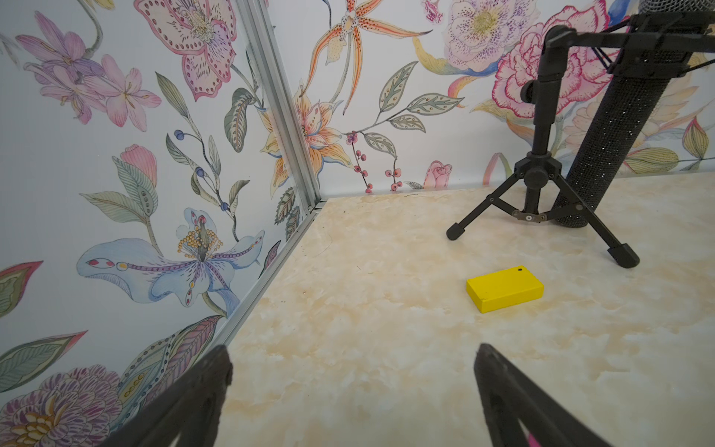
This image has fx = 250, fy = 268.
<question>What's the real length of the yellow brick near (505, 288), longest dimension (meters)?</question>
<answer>My estimate is 0.066 meters.</answer>
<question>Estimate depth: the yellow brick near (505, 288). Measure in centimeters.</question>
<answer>About 24.0 centimeters.</answer>
